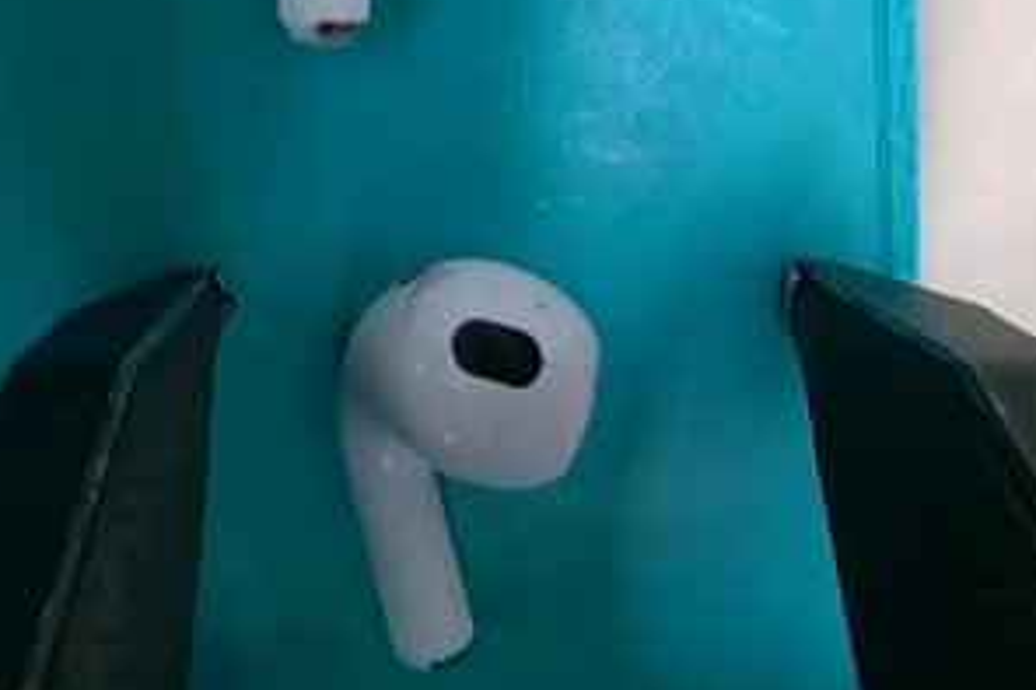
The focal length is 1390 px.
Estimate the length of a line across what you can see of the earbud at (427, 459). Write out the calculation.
Actual size: about 2.5 cm
Endpoints: (371, 560), (529, 276)
Size in the image = sqrt((529 - 371)^2 + (560 - 276)^2) = 325 px
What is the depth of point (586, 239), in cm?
10.4
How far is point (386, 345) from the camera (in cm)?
9.8
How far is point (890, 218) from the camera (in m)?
0.11
